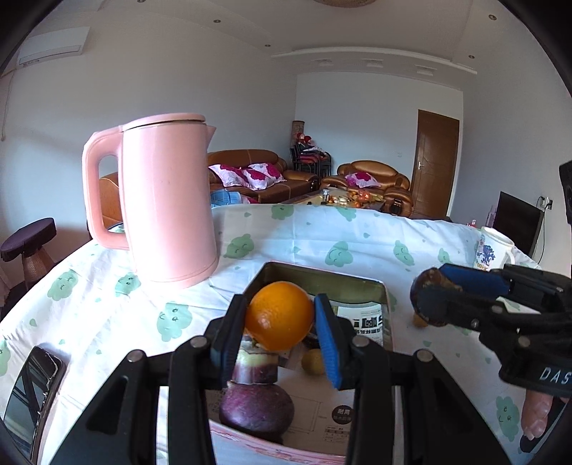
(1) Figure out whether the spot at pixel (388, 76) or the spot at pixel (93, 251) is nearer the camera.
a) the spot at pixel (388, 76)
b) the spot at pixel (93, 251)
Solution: b
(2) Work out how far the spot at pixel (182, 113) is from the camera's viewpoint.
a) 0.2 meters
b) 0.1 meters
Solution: a
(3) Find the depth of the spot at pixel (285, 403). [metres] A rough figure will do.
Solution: 0.1 meters.
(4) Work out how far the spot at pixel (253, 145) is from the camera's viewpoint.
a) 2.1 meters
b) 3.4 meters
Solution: b
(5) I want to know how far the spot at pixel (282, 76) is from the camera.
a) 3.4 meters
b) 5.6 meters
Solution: a
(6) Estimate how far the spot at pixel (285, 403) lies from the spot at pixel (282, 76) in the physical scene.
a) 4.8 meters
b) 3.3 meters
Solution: a
